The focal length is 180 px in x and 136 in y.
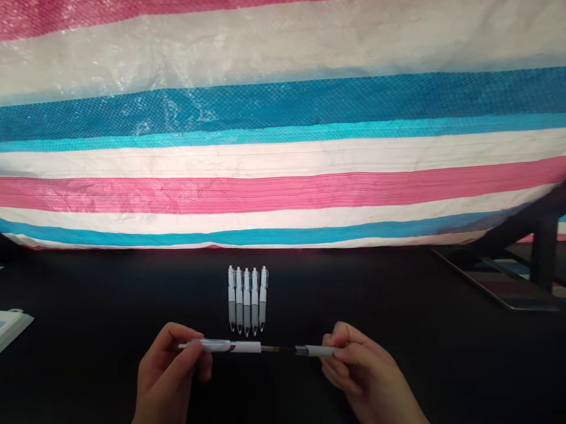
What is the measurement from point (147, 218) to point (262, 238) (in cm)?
20.8

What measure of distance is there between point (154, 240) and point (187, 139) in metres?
0.252

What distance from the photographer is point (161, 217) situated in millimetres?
255

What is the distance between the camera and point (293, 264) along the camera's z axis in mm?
630

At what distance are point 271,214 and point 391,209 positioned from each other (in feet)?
0.638

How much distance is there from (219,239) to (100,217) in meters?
0.209

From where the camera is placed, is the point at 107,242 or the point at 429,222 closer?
the point at 107,242

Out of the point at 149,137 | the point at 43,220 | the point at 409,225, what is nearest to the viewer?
the point at 149,137

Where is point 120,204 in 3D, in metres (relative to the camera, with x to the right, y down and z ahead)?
(-0.256, -0.015, 0.240)

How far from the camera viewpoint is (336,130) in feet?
0.743

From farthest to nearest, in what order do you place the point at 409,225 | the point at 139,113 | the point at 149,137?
1. the point at 409,225
2. the point at 149,137
3. the point at 139,113

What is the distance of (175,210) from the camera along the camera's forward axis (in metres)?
0.253

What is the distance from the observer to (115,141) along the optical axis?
0.586 feet

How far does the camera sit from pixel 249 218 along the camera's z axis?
0.292 metres

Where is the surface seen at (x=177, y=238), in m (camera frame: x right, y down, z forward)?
(-0.194, 0.068, 0.307)

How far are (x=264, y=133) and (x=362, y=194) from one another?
7.41 inches

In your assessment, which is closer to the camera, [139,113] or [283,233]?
[139,113]

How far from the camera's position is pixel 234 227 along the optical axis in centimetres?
30.1

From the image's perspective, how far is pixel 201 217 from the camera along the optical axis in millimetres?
266

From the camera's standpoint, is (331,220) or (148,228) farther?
(331,220)

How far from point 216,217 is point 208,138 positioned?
0.480 feet

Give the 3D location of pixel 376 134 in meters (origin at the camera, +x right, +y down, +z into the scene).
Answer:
(0.101, -0.116, 0.246)

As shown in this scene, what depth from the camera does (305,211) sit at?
1.012 ft
